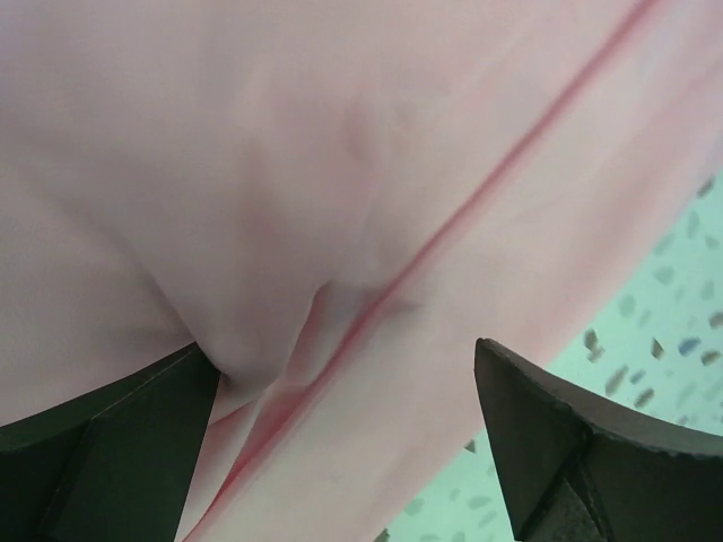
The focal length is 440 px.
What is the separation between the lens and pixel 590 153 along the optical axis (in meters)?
0.176

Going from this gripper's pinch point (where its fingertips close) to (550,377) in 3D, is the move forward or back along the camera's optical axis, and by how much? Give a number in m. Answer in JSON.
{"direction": "back", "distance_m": 0.043}

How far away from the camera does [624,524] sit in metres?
0.064

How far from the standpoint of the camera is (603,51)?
16.0cm

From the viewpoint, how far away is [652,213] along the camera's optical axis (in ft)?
0.675

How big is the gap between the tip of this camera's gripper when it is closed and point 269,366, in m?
0.027

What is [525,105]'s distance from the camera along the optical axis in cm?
15.6

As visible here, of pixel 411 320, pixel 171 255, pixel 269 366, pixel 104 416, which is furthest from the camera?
pixel 411 320

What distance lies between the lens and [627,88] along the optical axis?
17.1 centimetres

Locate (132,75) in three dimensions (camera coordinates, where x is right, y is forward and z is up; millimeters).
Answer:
(-58, 107, 49)

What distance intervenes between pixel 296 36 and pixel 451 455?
195 millimetres

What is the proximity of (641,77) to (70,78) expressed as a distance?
19.3cm

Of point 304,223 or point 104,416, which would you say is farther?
point 304,223

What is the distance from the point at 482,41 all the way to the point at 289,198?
0.081m

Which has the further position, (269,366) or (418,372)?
(418,372)

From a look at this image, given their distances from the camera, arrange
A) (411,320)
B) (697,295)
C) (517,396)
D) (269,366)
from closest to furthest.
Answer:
1. (517,396)
2. (269,366)
3. (411,320)
4. (697,295)

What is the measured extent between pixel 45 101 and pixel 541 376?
135mm

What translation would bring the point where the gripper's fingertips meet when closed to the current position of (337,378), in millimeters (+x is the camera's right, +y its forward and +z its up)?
(-4, 19, -15)

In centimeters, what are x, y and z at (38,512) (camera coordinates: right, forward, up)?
(-5.0, 6.6, -3.6)

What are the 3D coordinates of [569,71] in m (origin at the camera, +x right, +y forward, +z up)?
(0.073, 0.158, 0.074)

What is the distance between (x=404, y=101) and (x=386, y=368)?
100 millimetres

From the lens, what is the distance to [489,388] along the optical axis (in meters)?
0.130

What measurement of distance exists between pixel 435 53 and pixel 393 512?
208mm

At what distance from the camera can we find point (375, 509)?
213 mm

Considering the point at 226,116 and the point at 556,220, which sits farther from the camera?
the point at 556,220

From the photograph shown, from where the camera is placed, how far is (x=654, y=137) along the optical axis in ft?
0.613

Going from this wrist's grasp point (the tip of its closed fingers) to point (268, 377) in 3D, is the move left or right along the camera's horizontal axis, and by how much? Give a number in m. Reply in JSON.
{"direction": "left", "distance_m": 0.027}
